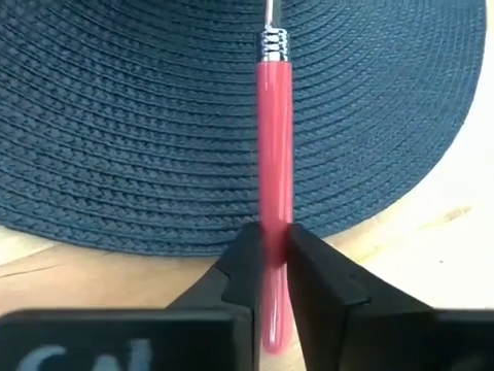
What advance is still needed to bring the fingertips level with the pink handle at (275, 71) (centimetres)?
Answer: 0.8cm
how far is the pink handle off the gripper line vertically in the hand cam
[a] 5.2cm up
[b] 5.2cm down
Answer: a
